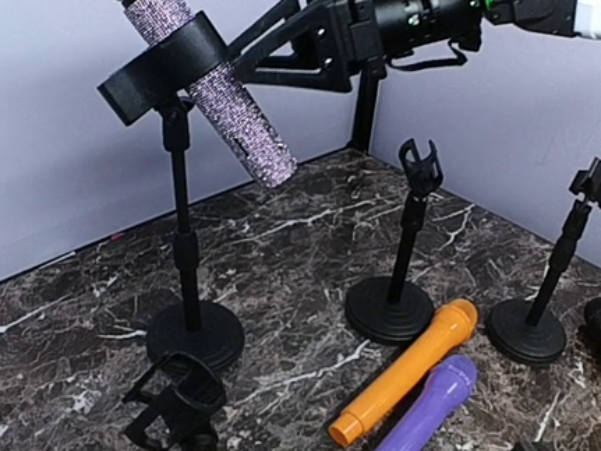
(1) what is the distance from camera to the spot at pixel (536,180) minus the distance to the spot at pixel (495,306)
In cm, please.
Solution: 23.0
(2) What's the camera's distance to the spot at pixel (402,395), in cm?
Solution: 44.6
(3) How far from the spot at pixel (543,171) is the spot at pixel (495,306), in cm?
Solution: 35.1
